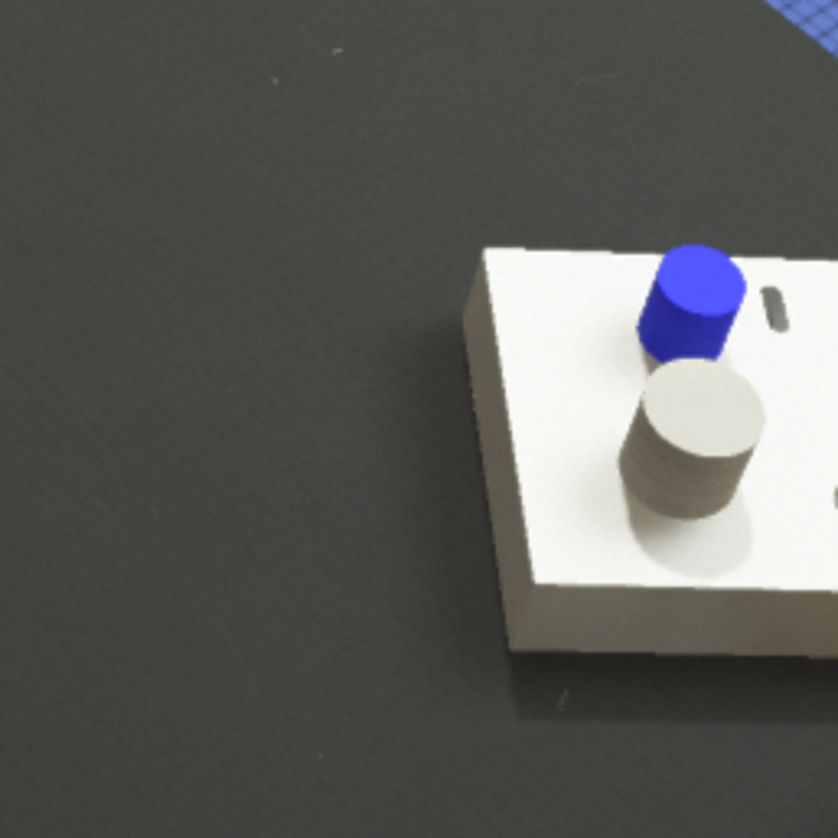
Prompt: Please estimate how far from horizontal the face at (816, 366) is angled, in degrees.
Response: about 0°

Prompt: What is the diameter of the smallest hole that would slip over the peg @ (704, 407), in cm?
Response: about 4.2 cm

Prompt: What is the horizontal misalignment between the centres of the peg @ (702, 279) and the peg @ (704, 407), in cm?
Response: about 6.2 cm

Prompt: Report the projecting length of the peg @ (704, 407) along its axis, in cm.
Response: about 3.6 cm

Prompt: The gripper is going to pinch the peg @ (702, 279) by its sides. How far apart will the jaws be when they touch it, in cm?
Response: about 3.2 cm

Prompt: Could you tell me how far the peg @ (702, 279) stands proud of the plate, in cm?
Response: about 3.1 cm

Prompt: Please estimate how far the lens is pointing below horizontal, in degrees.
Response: about 51°

